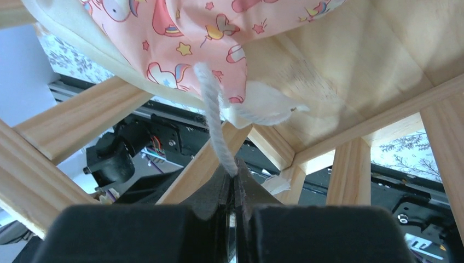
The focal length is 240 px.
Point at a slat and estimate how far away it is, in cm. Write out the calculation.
Position in the image: (65, 127)
Edge pixels: (34, 146), (143, 90)
Span in pixels = √((143 − 34)² + (146 − 90)²) = 123 px
Real span ≈ 7.7 cm
Depth = focal length × real span / span in pixels = 240 × 7.7 / 123 = 15.0 cm
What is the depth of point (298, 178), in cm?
24.5
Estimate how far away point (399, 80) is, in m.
0.191
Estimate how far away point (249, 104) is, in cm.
18.6
